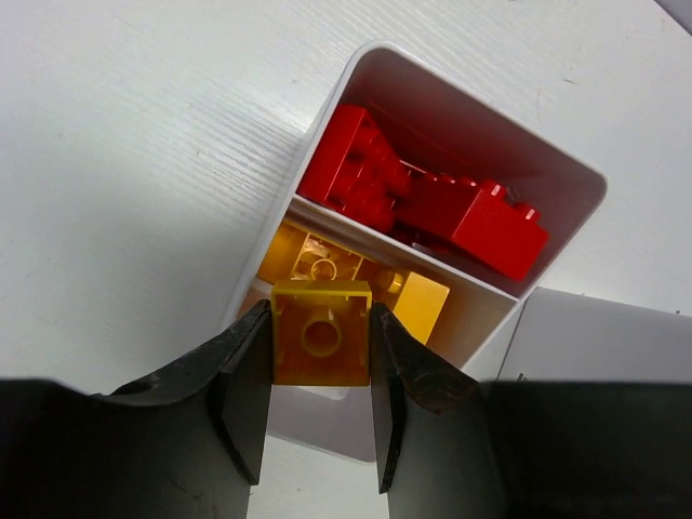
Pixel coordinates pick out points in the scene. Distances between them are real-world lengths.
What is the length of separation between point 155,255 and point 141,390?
181mm

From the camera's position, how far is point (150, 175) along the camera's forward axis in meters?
0.232

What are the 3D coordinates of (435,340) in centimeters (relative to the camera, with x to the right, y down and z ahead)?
(4.5, 3.6, 19.7)

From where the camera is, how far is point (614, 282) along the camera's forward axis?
0.305m

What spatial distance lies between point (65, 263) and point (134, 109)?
91 millimetres

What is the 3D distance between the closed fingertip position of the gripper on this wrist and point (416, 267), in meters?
0.050

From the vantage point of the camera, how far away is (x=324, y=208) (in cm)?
13.9

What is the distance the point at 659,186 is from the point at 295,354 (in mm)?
310

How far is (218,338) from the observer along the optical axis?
105mm

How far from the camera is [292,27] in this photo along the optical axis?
0.785 ft

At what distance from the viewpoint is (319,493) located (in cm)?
27.3

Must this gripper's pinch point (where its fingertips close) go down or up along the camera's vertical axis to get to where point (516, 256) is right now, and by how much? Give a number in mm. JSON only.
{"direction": "up", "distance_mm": 19}

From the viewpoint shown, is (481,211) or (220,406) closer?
(220,406)

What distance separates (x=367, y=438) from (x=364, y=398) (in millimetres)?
47

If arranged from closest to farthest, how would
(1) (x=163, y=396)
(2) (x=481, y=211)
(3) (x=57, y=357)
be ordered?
(1) (x=163, y=396), (2) (x=481, y=211), (3) (x=57, y=357)

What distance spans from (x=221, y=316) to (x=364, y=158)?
14.7 centimetres

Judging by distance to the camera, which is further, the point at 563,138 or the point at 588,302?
the point at 563,138

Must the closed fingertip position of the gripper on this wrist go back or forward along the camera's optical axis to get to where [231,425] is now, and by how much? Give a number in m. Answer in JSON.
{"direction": "back", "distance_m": 0.064}

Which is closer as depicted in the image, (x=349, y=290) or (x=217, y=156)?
(x=349, y=290)

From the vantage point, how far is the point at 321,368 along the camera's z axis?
0.137m

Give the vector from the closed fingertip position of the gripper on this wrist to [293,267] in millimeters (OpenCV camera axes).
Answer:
(-16, -15, 52)

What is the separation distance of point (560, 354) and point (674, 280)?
147mm

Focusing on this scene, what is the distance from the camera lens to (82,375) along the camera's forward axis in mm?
235

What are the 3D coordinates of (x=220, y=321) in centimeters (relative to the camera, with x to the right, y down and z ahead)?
(-6.9, 3.4, 24.8)

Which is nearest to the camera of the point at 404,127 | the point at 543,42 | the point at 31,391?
the point at 31,391

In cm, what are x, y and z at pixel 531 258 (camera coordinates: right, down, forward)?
(6.4, -0.1, 14.0)

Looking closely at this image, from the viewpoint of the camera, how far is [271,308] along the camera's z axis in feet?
0.437
